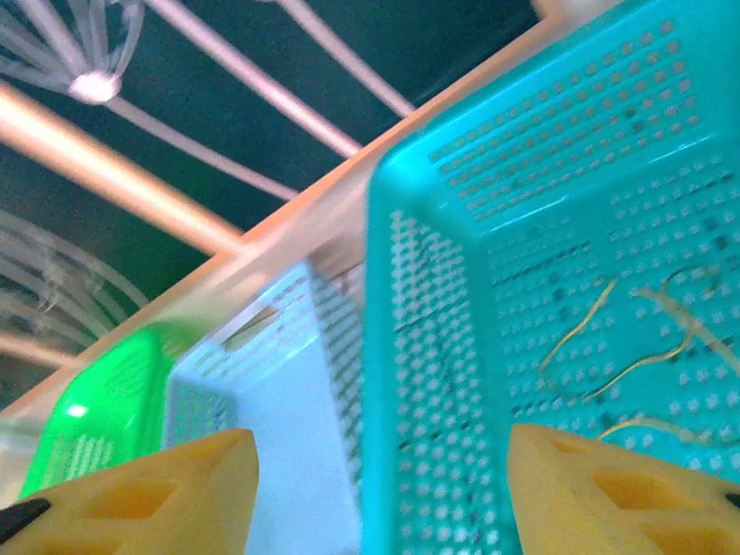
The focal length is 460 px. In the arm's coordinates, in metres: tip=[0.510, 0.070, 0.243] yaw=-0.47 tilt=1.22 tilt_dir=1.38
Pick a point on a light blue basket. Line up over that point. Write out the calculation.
Light blue basket: at (275, 372)
Spot straight below the gripper: below the image
Offset right in the image: about -0.301 m
Offset up in the image: about 0.196 m
Image right, in the arm's axes = (cos(yaw), sin(yaw)) = (cos(-0.47), sin(-0.47)) = (0.892, -0.453)
Image up, in the arm's axes = (-sin(yaw), cos(yaw)) = (0.453, 0.892)
Move = offset right * image right + offset up * image up = -0.301 * (0.892, -0.453) + 0.196 * (0.453, 0.892) = (-0.180, 0.311) m
Target = tip + move = (0.510, 0.070) + (-0.180, 0.311) = (0.330, 0.381) m
Distance to move = sqrt((-0.180)^2 + 0.311^2) = 0.359 m
Already lined up (within 0.02 m)? 0.359 >= 0.02, so no
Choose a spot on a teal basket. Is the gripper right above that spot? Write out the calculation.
Teal basket: at (579, 176)
Spot straight below the gripper: below the image
Offset right in the image: about 0.044 m
Offset up in the image: about 0.240 m
Image right, in the arm's axes = (cos(yaw), sin(yaw)) = (cos(-0.47), sin(-0.47)) = (0.892, -0.453)
Image up, in the arm's axes = (-sin(yaw), cos(yaw)) = (0.453, 0.892)
Move = offset right * image right + offset up * image up = 0.044 * (0.892, -0.453) + 0.240 * (0.453, 0.892) = (0.148, 0.194) m
Target = tip + move = (0.510, 0.070) + (0.148, 0.194) = (0.658, 0.264) m
Distance to move = sqrt(0.148^2 + 0.194^2) = 0.244 m
Lined up (within 0.02 m)? 0.244 >= 0.02, so no
